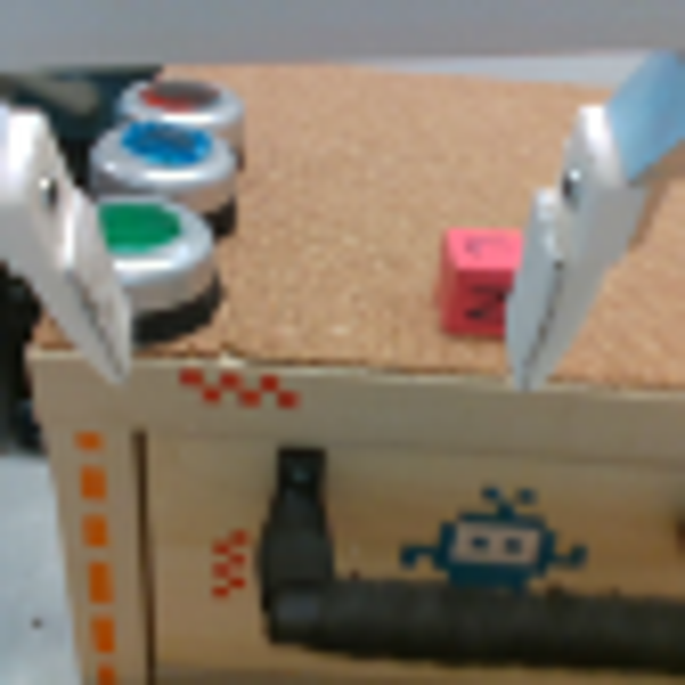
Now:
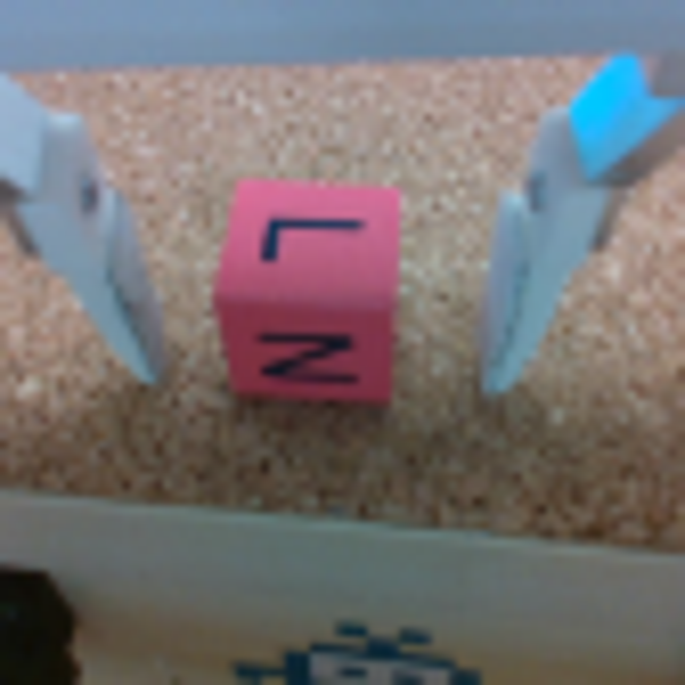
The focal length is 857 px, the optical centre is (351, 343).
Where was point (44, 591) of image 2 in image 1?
[322, 462]
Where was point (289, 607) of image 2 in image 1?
[460, 469]
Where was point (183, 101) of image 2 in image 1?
[357, 218]
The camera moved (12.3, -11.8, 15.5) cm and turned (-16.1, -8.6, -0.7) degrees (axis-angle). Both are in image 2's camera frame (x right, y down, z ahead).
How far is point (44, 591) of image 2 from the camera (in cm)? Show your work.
Match in image 1: (322, 462)
Lens distortion: small
Without the rotation = (322, 462) rotated by (16.1, 8.6, 0.7) degrees = (452, 220)
Parallax in x = 452 - 44 = 408 px
Pixels from centre = 452 - 351 = 101 px
Depth = (focal length * move right - pixels from centre * move ahead) / parallax = (857 * 12.3 - 101 * 15.5) / 408 = (10541.1 - 1565.5) / 408 = 8975.6 / 408 = 22.0 cm
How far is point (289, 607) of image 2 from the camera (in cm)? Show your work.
Match in image 1: (460, 469)
Lens distortion: small
Without the rotation = (460, 469) rotated by (16.1, 8.6, 0.7) degrees = (595, 228)
Parallax in y = 228 - 607 = -379 px
Pixels from centre = 228 - 343 = -115 px
Depth = (focal length * move down - pixels from centre * move ahead) / parallax = (857 * (-11.8) - (-115) * 15.5) / (-379) = (-10112.6 - (-1782.5)) / (-379) = -8330.1 / (-379) = 22.0 cm
